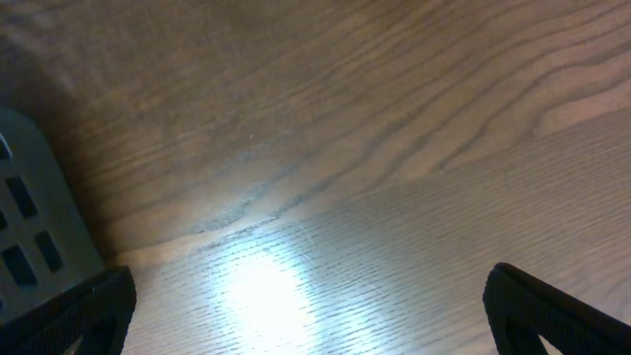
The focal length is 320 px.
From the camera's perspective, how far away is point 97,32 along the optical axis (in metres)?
0.215

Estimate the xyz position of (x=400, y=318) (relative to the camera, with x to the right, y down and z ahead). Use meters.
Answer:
(0.074, 0.119, 0.268)

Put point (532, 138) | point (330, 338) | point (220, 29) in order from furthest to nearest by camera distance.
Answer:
point (330, 338), point (532, 138), point (220, 29)

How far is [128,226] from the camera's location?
0.246 metres

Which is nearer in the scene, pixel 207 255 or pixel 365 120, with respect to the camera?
pixel 365 120

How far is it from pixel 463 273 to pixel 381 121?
143 mm

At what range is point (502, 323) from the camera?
0.081 m

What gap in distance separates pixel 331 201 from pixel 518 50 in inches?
6.70

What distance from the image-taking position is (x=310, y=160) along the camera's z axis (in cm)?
23.7

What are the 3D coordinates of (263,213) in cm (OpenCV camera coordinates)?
(-3.7, 2.9, 24.6)

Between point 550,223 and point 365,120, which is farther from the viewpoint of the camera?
point 550,223

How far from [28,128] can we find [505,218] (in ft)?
1.148

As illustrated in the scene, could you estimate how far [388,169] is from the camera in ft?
0.787

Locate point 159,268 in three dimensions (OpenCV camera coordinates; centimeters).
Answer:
(-12.3, 7.4, 25.4)

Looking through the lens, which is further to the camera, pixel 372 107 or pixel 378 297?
pixel 378 297

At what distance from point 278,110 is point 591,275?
28.8 cm

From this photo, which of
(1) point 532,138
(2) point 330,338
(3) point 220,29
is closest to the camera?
(3) point 220,29

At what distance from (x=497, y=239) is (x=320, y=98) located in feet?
0.587

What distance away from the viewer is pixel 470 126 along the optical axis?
0.234 metres

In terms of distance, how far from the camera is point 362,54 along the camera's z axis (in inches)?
8.73

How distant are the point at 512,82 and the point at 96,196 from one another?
31.9cm

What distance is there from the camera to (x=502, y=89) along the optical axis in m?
0.229

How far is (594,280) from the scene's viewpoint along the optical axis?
26.4 cm
